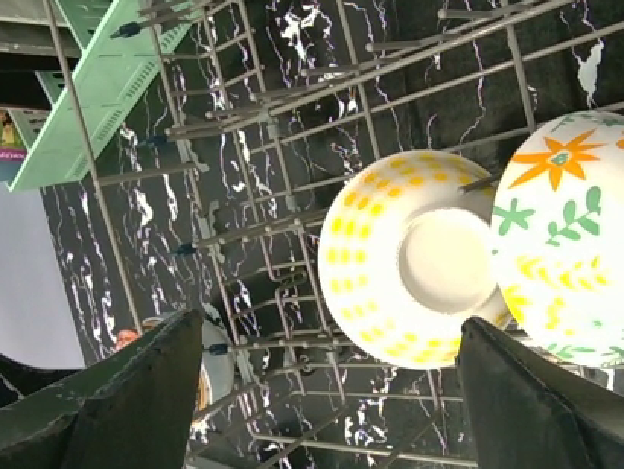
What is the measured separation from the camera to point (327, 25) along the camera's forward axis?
17.99 inches

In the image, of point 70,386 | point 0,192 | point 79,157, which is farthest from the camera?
point 0,192

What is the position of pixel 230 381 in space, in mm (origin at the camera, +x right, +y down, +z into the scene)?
(-82, 148, 599)

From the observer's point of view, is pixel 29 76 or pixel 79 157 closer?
pixel 29 76

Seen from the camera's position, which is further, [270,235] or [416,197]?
[270,235]

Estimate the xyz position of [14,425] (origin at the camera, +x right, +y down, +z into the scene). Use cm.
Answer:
(-4.0, 2.6, 8.0)

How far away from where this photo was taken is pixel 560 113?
1.186 ft

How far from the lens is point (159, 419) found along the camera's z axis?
0.114 meters

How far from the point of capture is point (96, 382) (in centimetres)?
9.8

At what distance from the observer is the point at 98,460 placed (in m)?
0.085

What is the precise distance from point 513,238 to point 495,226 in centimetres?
1.1

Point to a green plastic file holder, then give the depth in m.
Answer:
[99, 78], 0.558 m

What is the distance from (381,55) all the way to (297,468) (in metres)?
0.420

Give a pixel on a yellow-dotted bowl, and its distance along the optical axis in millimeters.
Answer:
(410, 261), 286 millimeters

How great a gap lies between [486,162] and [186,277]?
372mm

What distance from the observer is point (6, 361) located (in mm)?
459

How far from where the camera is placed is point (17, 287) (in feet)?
2.676

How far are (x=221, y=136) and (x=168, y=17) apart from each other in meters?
0.125

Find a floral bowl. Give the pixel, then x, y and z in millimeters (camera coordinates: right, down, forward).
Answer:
[623, 236], at (118, 1, 222)

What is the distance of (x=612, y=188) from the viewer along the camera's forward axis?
8.92 inches
